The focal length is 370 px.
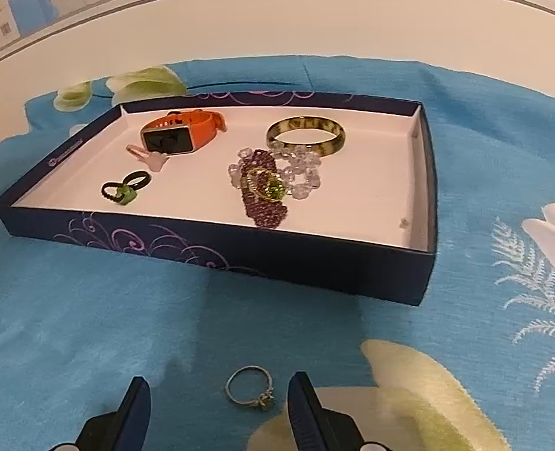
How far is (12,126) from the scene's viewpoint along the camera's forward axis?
1.835 ft

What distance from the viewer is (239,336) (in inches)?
5.89

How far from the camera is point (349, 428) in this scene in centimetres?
8.3

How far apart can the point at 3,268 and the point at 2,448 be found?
0.144 metres

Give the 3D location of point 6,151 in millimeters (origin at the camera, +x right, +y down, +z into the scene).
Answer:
(-371, -125, 408)

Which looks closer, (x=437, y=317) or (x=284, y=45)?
(x=437, y=317)

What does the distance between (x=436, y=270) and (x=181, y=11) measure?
381 millimetres

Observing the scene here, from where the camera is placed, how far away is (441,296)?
158 mm

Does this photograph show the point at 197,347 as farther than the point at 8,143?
No

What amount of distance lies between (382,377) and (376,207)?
110mm

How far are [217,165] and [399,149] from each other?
140 millimetres

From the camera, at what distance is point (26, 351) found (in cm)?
14.8

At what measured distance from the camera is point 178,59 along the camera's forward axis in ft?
1.337

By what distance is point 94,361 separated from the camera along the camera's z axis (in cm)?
14.3

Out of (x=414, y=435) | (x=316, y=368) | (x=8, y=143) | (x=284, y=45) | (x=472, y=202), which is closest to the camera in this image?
(x=414, y=435)

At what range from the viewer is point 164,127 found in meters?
0.279

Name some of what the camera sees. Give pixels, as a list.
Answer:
- silver ring (252, 392)

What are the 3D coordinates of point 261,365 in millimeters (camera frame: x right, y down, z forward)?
(-6, 55, 138)
